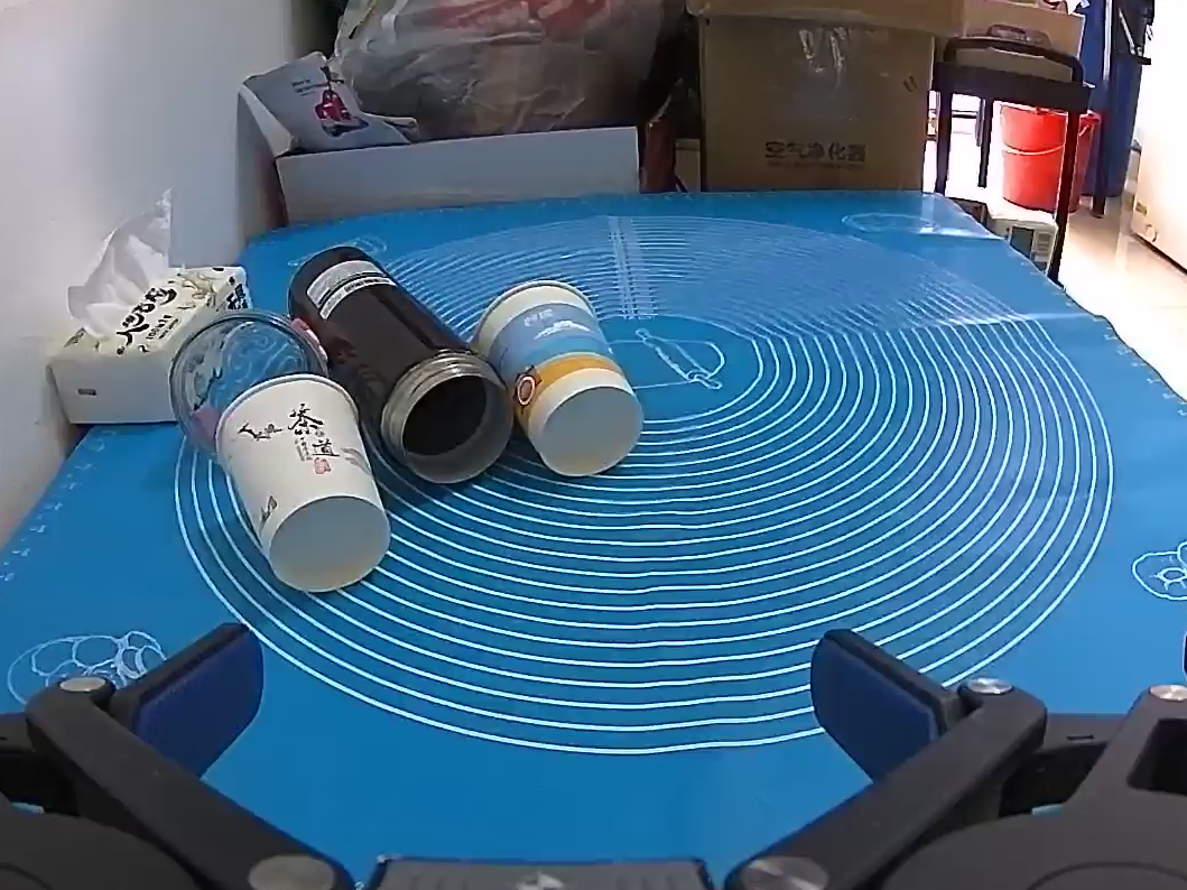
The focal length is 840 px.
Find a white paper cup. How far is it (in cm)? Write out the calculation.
Pixel: (289, 438)
Endpoints: (246, 512), (367, 454)
Size in the image = √((367 − 246)² + (512 − 454)²) = 134 px
Real size ≈ 5.5 cm
Distance from the camera = focal length × real size ÷ size in the image = 840 × 5.5 ÷ 134 = 34.5 cm
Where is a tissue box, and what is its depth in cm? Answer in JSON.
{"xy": [108, 378], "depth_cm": 45.0}
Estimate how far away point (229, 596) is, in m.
0.336
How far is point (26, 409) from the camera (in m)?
0.426
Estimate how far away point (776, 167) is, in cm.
80.2
